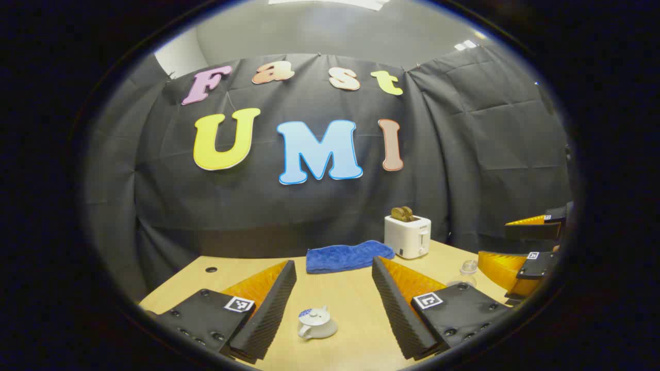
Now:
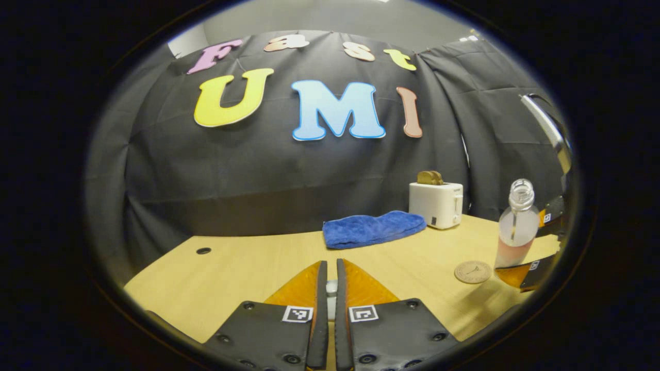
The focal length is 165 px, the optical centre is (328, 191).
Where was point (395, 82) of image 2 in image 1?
[378, 113]
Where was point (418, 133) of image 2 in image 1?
[398, 165]
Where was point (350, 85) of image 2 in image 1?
[332, 124]
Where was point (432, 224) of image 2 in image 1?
[400, 254]
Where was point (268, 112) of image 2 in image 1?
[258, 155]
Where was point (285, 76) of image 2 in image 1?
[272, 115]
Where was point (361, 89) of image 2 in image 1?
[342, 127]
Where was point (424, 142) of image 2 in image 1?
[404, 173]
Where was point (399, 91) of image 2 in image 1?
[381, 124]
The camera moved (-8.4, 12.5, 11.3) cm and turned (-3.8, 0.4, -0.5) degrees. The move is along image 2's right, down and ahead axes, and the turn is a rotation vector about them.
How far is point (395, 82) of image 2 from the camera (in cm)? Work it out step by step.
In image 1: (378, 113)
Lens distortion: too large to triangulate
Depth by eye: about 64.9 cm
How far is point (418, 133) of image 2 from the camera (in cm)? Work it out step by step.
In image 1: (398, 165)
Lens distortion: too large to triangulate
Depth by eye: about 69.9 cm
